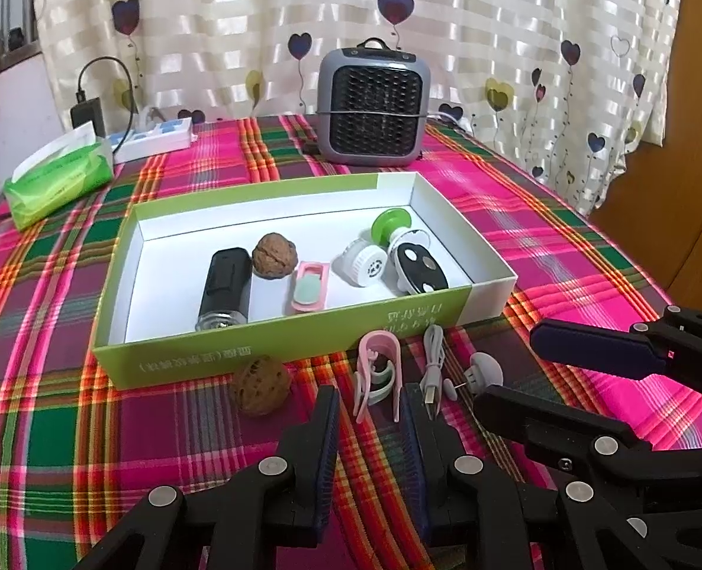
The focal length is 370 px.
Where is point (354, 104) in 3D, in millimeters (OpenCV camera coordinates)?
(2, -187, 346)

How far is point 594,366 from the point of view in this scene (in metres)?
0.12

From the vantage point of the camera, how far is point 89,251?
0.828 feet

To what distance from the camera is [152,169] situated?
14.61 inches

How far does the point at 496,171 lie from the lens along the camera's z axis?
440mm

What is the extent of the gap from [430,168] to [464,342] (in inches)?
10.55

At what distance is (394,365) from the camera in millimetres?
178

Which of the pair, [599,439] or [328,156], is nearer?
[599,439]

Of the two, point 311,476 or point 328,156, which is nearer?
point 311,476

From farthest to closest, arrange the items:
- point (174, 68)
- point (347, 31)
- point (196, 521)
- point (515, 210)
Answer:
point (347, 31) → point (174, 68) → point (515, 210) → point (196, 521)

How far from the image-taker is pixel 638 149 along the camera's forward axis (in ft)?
2.29

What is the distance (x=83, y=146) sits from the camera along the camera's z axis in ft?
1.04

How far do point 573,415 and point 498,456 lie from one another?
0.272 feet

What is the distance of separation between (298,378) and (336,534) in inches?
3.27

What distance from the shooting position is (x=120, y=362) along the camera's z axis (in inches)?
5.91

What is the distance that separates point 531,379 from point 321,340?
125 millimetres

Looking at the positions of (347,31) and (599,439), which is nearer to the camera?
(599,439)

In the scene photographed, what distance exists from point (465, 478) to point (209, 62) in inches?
23.41

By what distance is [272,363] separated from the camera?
0.540 ft

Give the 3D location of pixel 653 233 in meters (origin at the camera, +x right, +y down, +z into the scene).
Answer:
(0.812, -0.153, 0.727)

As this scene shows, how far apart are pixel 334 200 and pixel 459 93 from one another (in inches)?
18.17

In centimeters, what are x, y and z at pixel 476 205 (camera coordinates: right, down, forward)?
(12.4, -8.0, 34.3)

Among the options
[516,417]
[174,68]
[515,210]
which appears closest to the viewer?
[516,417]
